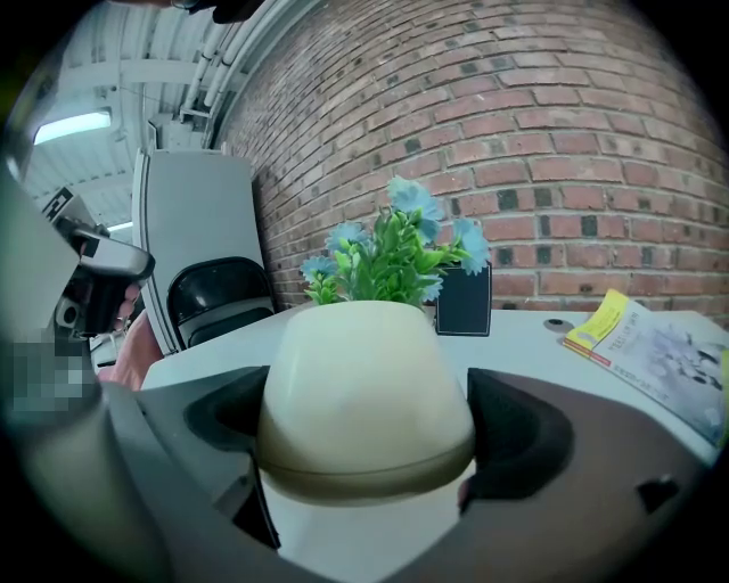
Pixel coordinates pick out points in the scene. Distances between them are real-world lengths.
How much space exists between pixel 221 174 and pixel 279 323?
76.2 centimetres

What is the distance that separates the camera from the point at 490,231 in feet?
1.00

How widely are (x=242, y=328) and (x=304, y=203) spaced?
49.4 centimetres

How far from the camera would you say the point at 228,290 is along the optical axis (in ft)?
1.93

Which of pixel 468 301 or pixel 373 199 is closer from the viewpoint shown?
pixel 468 301

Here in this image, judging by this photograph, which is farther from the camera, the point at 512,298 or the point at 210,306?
the point at 210,306

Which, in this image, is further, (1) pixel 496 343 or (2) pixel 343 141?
(2) pixel 343 141

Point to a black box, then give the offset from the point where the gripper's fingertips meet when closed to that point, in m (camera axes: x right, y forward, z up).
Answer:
[463, 300], offset (0.157, 0.138, 0.036)

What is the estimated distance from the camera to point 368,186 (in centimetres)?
43.7

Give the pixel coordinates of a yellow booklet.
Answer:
[654, 341]

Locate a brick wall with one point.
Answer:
[548, 137]

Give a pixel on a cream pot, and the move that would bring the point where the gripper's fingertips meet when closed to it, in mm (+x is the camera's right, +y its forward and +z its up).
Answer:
(366, 399), offset (7, -57, 18)

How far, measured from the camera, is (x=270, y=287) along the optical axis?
77.5 cm

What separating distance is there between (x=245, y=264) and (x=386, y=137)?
71.3cm

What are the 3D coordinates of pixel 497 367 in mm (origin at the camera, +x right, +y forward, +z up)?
(163, 172, -97)

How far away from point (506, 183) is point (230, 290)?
3.040 feet

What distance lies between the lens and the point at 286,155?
594 mm

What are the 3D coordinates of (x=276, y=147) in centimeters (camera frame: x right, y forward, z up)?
(-42.2, 62.3, 67.1)

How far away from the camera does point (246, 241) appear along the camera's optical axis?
698 mm

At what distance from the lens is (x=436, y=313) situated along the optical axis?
271mm

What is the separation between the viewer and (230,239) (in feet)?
2.09
